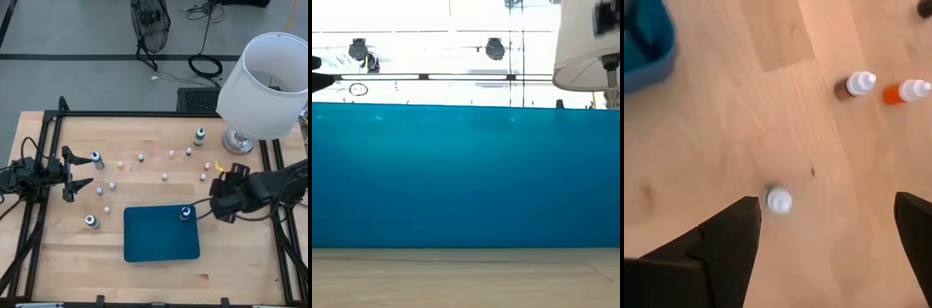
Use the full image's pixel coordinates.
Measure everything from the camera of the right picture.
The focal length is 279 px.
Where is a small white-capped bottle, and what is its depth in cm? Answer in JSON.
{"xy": [778, 199], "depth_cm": 20.5}
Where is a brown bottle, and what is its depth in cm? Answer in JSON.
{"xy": [857, 84], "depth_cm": 21.3}
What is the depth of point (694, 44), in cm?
20.8
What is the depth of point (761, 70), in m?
0.22
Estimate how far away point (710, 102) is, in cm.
21.3
